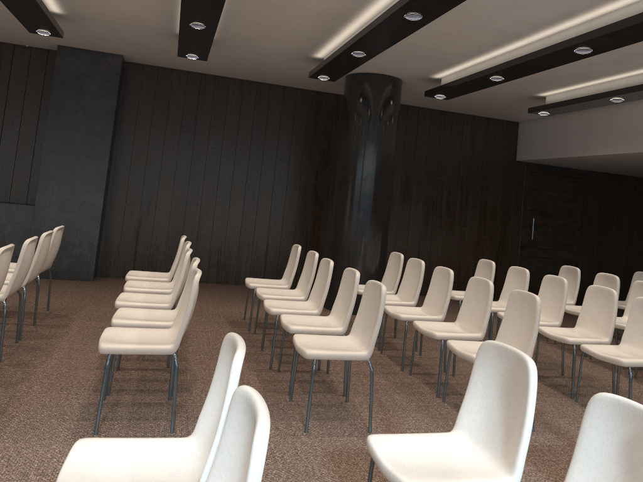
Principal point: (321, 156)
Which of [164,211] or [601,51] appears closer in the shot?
[601,51]

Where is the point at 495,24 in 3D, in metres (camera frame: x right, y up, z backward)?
(1.58, 1.19, -4.99)

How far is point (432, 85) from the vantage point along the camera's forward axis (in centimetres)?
763

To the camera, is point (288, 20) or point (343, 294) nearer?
point (343, 294)

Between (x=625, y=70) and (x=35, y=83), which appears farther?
(x=35, y=83)

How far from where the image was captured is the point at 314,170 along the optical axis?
28.8 feet

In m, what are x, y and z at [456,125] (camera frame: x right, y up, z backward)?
(2.33, 0.52, -9.51)

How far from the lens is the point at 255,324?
18.3ft

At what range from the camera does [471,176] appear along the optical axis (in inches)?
376

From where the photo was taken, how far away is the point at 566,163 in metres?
9.43

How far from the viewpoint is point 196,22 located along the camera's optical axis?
16.6 feet

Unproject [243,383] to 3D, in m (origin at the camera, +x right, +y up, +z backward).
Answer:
(-0.58, -1.70, -4.12)

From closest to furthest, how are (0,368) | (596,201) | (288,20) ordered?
(0,368) → (288,20) → (596,201)

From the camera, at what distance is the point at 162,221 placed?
26.7 feet

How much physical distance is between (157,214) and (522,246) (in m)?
6.24

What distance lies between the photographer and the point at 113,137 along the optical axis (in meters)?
7.91

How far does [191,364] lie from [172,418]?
1.28 m

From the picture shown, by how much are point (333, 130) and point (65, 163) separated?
3.98 metres

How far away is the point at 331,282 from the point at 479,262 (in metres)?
1.90

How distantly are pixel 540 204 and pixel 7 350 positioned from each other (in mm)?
8542

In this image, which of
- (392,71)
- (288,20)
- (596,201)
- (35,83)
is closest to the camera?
(288,20)

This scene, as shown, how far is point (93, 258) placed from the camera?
7.49 meters

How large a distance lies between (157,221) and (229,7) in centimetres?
404
